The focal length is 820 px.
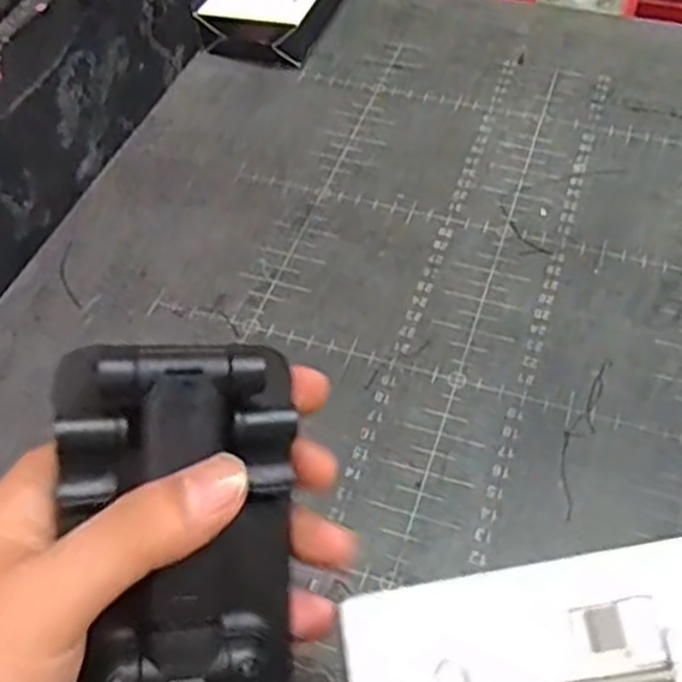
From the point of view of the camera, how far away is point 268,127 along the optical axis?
48.3 centimetres

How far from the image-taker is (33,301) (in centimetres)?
39.6

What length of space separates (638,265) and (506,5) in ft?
0.783

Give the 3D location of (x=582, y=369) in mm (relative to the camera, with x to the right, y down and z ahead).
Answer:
(109, 13, 368)

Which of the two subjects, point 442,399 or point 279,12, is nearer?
point 442,399

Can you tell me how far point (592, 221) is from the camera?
0.426 m

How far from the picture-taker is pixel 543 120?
0.479 m

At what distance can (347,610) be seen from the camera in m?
0.216

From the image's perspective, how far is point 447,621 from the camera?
0.206 meters

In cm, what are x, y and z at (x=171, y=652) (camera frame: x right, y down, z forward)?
(-4.6, 8.4, 21.9)

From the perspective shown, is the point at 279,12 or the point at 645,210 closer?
the point at 645,210

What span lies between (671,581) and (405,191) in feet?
0.966

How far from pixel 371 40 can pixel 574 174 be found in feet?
0.560

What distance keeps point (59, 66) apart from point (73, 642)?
2.518 feet

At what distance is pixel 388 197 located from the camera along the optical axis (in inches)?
17.39

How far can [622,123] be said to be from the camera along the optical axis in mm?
477

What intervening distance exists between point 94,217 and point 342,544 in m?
0.267

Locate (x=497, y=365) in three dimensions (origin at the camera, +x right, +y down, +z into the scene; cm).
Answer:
(7.1, 1.1, 37.0)

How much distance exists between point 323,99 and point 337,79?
0.81 inches

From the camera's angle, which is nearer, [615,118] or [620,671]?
[620,671]

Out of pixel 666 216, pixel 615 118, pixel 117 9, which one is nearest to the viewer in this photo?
pixel 666 216

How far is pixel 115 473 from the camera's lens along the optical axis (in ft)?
0.723

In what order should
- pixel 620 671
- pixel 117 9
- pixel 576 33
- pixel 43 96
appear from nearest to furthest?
pixel 620 671 → pixel 576 33 → pixel 43 96 → pixel 117 9
